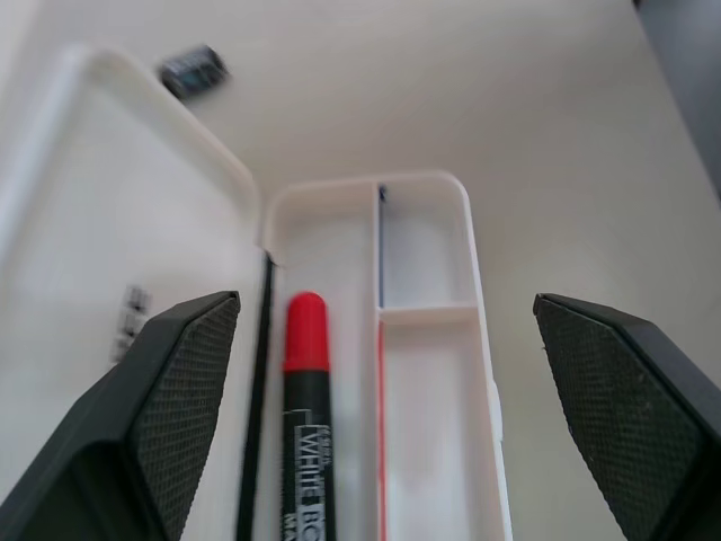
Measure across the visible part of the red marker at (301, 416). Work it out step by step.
Actual size: about 1.6 cm
Opposite edges: (283, 416), (330, 416)
Size in the image = 330 - 283 = 47 px
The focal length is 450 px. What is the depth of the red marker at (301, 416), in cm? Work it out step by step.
Depth = focal length * actual size / size in the image = 450 * 1.6 / 47 = 15.3 cm
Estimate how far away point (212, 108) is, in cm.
22.5
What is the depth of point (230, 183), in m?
0.193
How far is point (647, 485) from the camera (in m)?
0.064
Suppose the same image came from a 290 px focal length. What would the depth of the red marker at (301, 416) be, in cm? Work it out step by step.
Depth = focal length * actual size / size in the image = 290 * 1.6 / 47 = 9.9 cm
